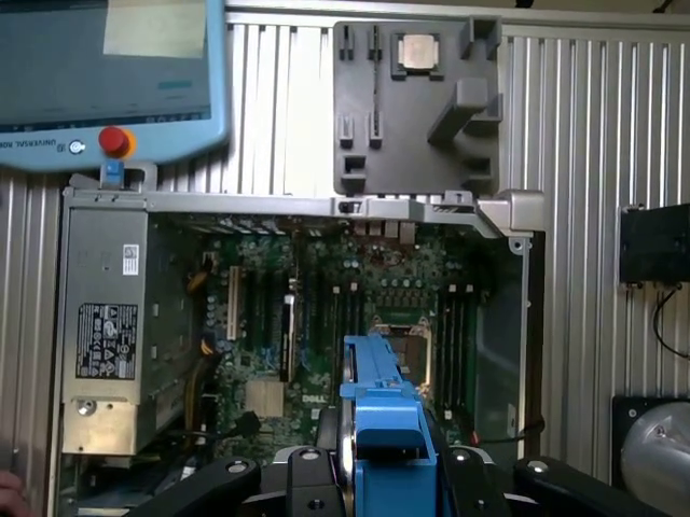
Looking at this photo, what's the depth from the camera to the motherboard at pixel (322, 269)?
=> About 0.508 metres from the camera.
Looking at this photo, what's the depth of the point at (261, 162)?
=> About 0.530 metres from the camera.
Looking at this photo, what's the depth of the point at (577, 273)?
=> About 0.533 metres from the camera.
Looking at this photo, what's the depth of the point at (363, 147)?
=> About 0.527 metres from the camera.
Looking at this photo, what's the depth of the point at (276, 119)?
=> About 0.533 metres from the camera.
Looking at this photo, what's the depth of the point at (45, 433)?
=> About 0.526 metres from the camera.
